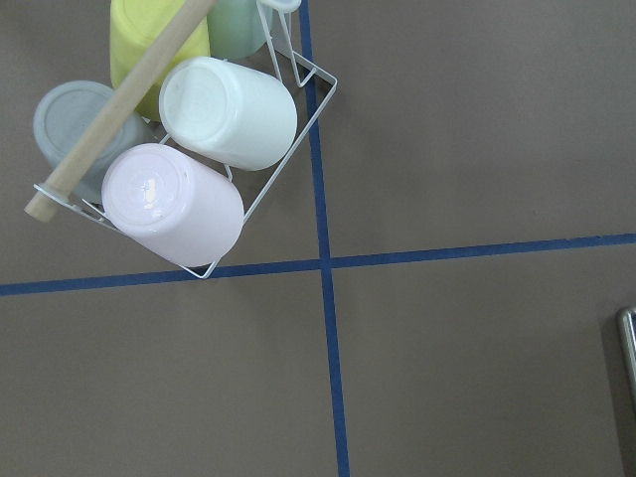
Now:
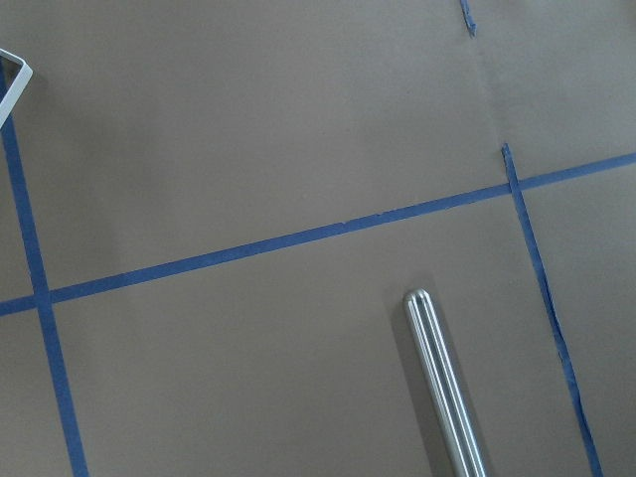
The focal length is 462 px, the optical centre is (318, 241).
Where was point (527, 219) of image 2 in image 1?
out of view
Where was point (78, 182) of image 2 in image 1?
[360, 177]
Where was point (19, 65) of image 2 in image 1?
[330, 83]
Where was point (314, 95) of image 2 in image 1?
[553, 128]
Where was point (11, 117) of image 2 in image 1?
[317, 123]
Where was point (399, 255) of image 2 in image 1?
[616, 276]
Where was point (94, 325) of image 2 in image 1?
[360, 290]
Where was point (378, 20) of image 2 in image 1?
[615, 68]
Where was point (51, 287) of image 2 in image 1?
[332, 255]
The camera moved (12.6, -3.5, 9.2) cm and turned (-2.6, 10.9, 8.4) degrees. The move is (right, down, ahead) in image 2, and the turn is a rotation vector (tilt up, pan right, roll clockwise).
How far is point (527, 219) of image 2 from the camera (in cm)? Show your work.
Same point in image 1: out of view, so can't triangulate
Depth ≈ 42.3 cm
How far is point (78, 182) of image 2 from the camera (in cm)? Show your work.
Same point in image 1: (360, 177)
Lens distortion: small
Without the rotation = (360, 177) rotated by (2.6, -10.9, -8.4) degrees = (261, 156)
Parallax in x = 261 - 78 = 183 px
Pixels from centre = 261 - 318 = -57 px
Depth = (focal length * move right - pixels from centre * move ahead) / parallax = (462 * 12.6 - (-57) * 9.2) / 183 = (5821.2 - (-524.4)) / 183 = 6345.6 / 183 = 34.7 cm
